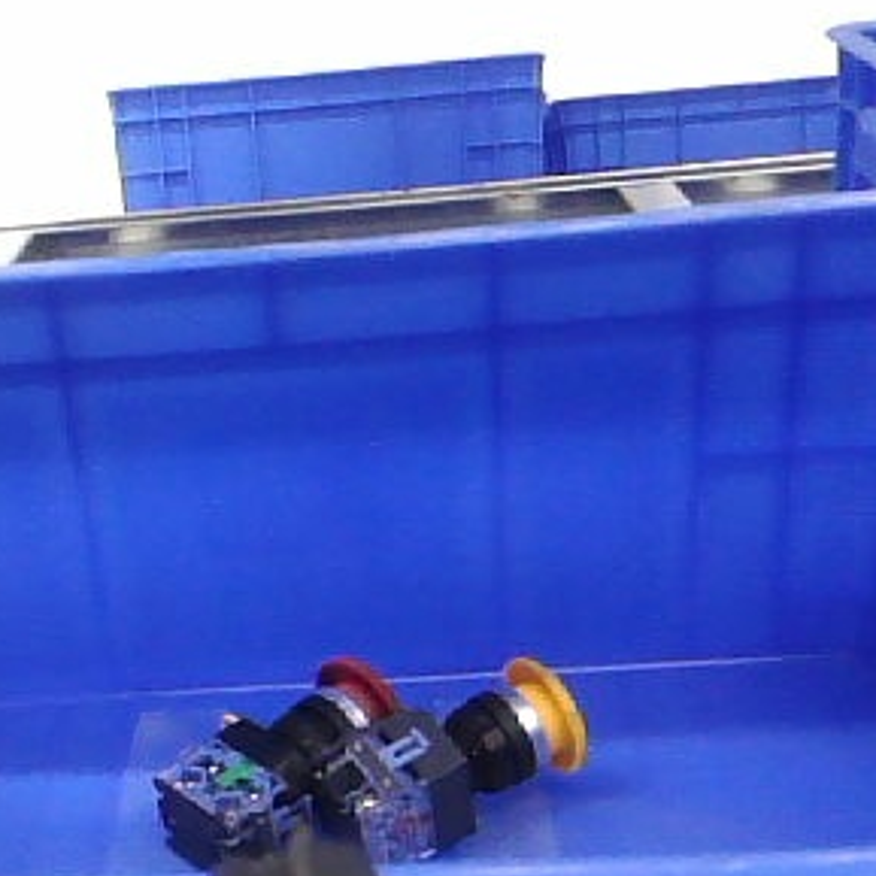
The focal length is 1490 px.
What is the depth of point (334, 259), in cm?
46.4
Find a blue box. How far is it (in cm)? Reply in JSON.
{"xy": [762, 119], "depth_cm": 179.0}
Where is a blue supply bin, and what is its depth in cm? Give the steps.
Location: (438, 122)
Edge pixels: (118, 151), (541, 114)
Apparent span = sqrt((541 - 118)^2 + (151 - 114)^2) = 425 px
Physical span: about 42.0 cm
Depth = focal length * physical span / apparent span = 1490 * 42.0 / 425 = 147.2 cm
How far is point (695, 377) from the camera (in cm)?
47.9
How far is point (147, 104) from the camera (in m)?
1.48
